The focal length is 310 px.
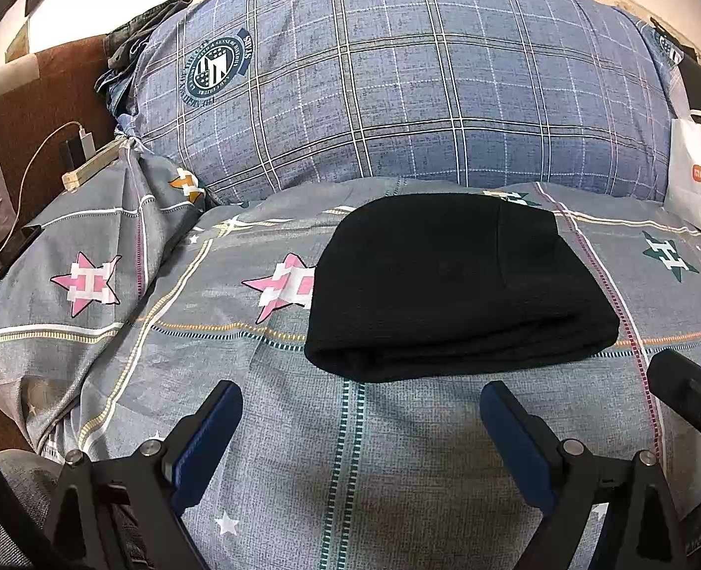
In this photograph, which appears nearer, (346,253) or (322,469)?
(322,469)

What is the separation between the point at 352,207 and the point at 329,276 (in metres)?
0.213

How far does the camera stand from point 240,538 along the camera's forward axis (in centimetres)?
12.7

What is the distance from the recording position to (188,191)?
46.2 cm

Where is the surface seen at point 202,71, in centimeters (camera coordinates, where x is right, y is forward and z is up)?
(-26.8, 40.3, 38.8)

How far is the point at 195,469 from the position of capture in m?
0.069

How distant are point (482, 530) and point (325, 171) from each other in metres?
0.488

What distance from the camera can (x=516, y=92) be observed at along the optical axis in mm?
362

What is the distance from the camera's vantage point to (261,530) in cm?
13.1

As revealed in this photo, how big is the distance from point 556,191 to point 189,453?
52.7 cm

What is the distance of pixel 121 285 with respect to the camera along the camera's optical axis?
29.4 cm

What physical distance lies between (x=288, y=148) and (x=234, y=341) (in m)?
0.342

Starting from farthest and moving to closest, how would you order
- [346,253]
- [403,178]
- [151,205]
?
[403,178] > [151,205] > [346,253]

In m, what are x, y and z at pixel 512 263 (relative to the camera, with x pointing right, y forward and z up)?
(0.107, 0.181, 0.015)

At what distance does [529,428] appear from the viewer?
0.071m

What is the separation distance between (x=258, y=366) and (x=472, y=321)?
14.9 cm

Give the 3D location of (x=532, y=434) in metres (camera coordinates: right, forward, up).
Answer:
(0.052, 0.068, -0.042)

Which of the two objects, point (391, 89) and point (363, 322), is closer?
point (363, 322)

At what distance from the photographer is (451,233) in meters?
0.204

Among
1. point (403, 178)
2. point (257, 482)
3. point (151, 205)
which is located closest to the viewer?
point (257, 482)

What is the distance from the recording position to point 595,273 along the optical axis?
227 mm

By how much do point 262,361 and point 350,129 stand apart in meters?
0.372
